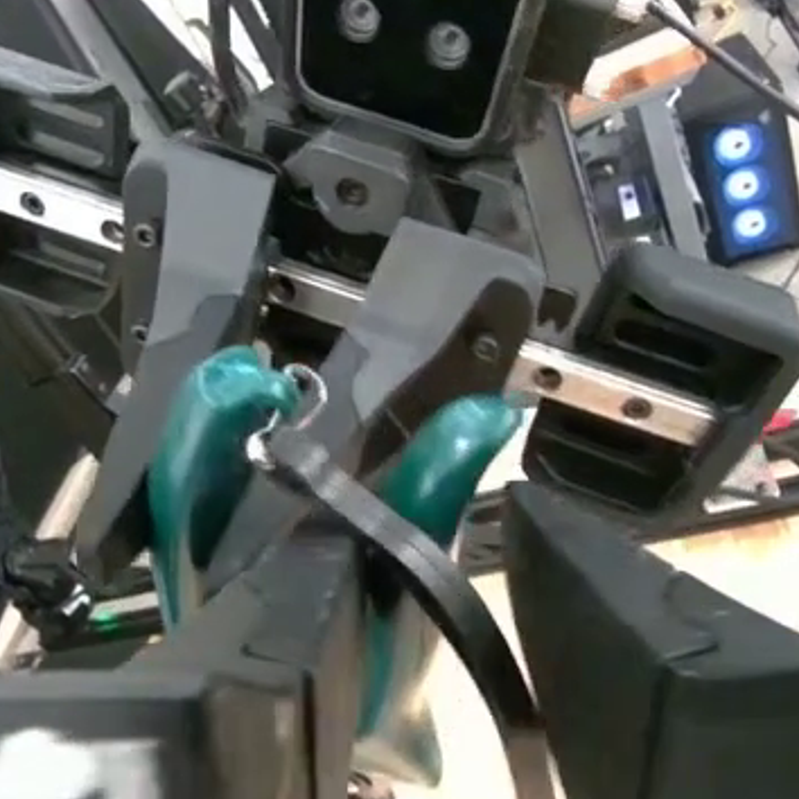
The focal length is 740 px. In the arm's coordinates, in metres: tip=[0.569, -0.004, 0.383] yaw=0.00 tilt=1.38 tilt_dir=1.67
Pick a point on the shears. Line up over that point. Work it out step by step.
Shears: pixel (215, 445)
Going straight down, the gripper lands: below the picture
Offset right in the picture ≈ -0.023 m
Offset up in the picture ≈ 0.001 m
Picture right, in the arm's axes = (cos(yaw), sin(yaw)) = (cos(0.00), sin(0.00)) = (1.000, 0.000)
Picture up, in the arm's axes = (-sin(yaw), cos(yaw)) = (0.000, 1.000)
Move = offset right · picture right + offset up · picture up = -0.023 · (1.000, 0.000) + 0.001 · (0.000, 1.000) = (-0.023, 0.001) m
Target = tip + move = (0.569, -0.004) + (-0.023, 0.001) = (0.546, -0.003) m
Length of the move = √((-0.023)² + 0.001²) = 0.023 m
Lined up before moving (within 0.02 m)? 0.023 ≥ 0.02, so no
